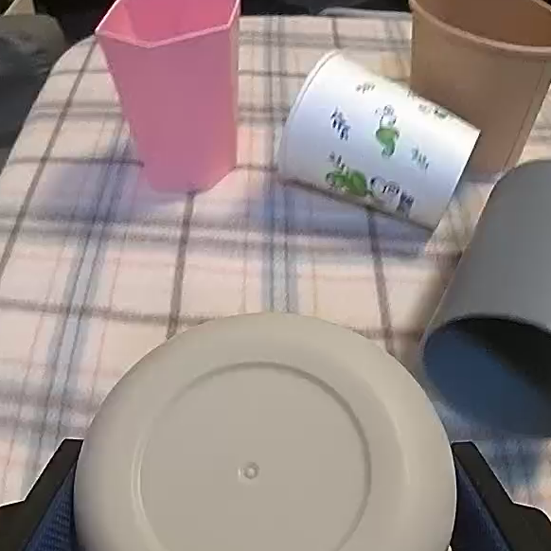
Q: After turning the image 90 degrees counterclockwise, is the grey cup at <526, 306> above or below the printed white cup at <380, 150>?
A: above
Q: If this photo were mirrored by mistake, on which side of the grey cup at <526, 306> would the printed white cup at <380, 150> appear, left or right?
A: right
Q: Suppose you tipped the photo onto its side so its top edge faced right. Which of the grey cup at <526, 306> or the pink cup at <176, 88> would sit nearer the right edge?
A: the pink cup
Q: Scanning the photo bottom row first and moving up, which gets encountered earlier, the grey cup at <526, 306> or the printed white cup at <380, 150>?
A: the grey cup
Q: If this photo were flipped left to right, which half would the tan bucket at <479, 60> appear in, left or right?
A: left
